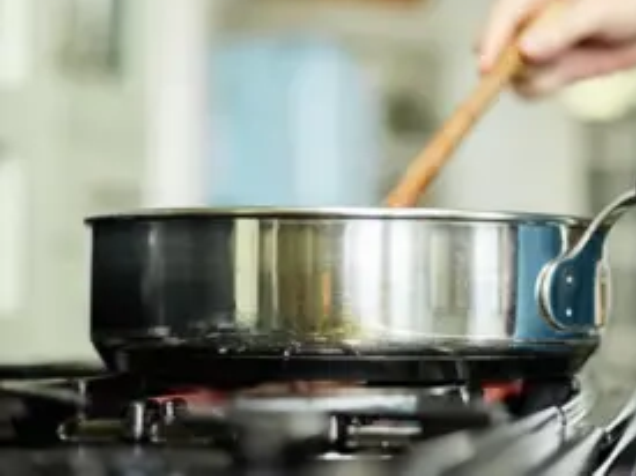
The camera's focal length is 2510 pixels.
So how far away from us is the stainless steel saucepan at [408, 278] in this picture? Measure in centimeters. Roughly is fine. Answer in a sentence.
From the lens, the stainless steel saucepan at [408, 278] is about 112 cm away.
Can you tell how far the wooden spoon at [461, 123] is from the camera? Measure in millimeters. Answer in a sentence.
Looking through the camera, the wooden spoon at [461, 123] is about 1357 mm away.
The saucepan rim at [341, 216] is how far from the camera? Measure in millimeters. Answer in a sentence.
The range from the camera to the saucepan rim at [341, 216] is 1118 mm.
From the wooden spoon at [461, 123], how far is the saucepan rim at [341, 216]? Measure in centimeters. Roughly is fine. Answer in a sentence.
The distance separating the wooden spoon at [461, 123] and the saucepan rim at [341, 216] is roughly 25 cm.
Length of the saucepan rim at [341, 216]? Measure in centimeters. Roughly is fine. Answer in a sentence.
Based on the photo, the length of the saucepan rim at [341, 216] is estimated at 22 cm.
